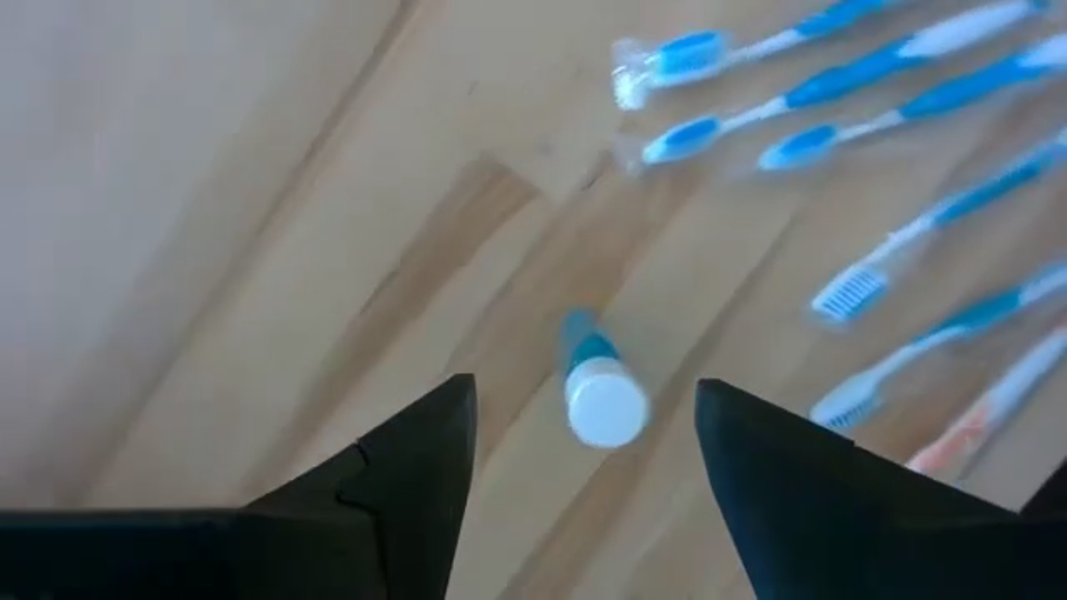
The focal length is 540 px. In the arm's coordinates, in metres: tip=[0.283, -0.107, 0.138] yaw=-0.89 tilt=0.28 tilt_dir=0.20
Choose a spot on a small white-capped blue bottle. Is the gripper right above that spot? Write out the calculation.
Small white-capped blue bottle: pixel (596, 387)
Spot straight below the gripper: (524, 319)
Error right in the image ≈ 0.010 m
Error up in the image ≈ -0.007 m
Image right, in the arm's axes = (cos(yaw), sin(yaw)) = (cos(-0.89), sin(-0.89)) = (0.629, -0.777)
Image up, in the arm's axes = (-sin(yaw), cos(yaw)) = (0.777, 0.629)
Move = error right · image right + error up · image up = 0.010 · (0.629, -0.777) + (-0.007) · (0.777, 0.629) = (0.001, -0.012) m
Goal = tip + move = (0.283, -0.107) + (0.001, -0.012) = (0.284, -0.119) m
Distance to move = √(0.001² + (-0.012)²) = 0.012 m
Lined up (within 0.02 m)? 0.012 < 0.02, so yes
